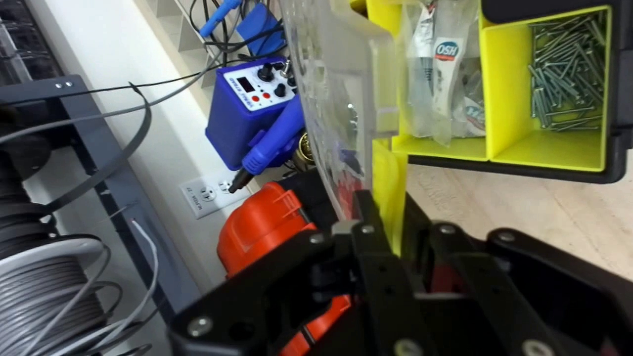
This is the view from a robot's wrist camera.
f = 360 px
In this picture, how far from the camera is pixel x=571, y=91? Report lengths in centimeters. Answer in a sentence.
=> Pixel x=571, y=91 sits about 33.4 cm away.
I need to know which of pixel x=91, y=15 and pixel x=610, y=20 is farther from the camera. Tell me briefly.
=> Pixel x=91, y=15, by depth.
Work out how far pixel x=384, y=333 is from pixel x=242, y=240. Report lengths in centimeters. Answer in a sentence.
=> It comes to 42.6 cm.
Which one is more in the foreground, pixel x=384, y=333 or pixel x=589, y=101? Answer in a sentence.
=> It's pixel x=384, y=333.
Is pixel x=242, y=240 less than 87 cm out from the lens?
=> yes
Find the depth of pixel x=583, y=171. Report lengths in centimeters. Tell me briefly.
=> Maybe 26.4 cm.
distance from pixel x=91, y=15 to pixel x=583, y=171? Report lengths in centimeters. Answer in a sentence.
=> It's about 91.9 cm.
